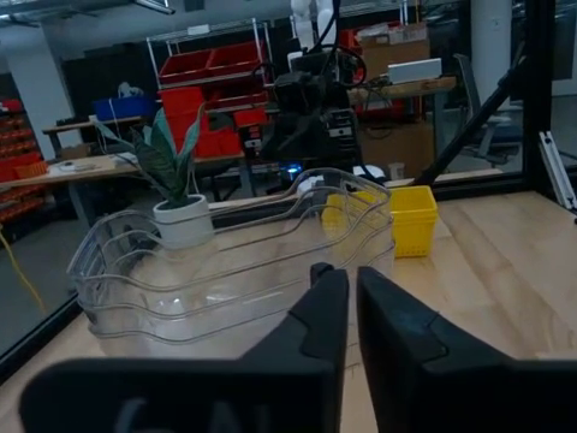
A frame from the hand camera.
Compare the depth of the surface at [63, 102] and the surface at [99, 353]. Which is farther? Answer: the surface at [63, 102]
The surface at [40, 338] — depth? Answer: 480 mm
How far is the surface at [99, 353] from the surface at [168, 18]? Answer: 4839 mm
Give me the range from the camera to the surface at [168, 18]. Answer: 4504 mm
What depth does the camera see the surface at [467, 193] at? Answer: 715 mm
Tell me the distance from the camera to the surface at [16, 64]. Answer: 4710 mm
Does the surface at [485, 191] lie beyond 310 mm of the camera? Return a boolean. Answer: true
